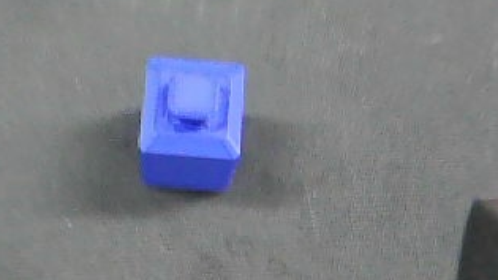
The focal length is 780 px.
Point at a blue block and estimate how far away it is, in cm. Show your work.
Pixel: (195, 98)
Edges: (140, 121), (241, 128)
Span in the image = √((241 - 140)² + (128 - 121)²) = 101 px
Actual span ≈ 4.6 cm
Distance from the camera = focal length · actual span / span in the image = 780 · 4.6 / 101 = 35.5 cm
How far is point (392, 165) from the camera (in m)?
0.428
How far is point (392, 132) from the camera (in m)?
0.435
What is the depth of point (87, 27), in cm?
45.3
